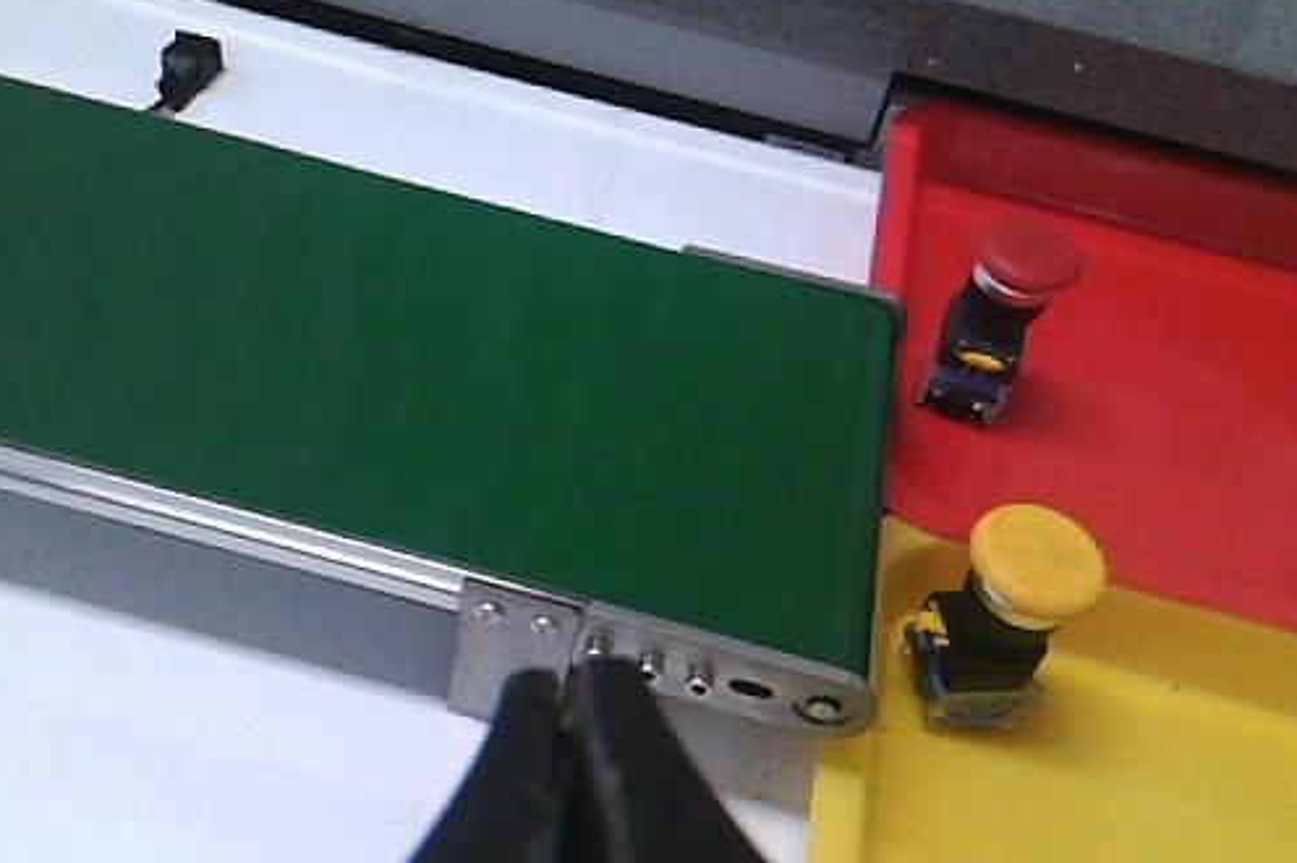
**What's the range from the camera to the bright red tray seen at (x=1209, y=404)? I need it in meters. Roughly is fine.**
0.52

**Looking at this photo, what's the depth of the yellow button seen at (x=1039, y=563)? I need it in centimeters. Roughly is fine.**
36

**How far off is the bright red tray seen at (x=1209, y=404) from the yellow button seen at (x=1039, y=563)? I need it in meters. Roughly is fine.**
0.21

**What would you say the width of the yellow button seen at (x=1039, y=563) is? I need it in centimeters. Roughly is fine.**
4

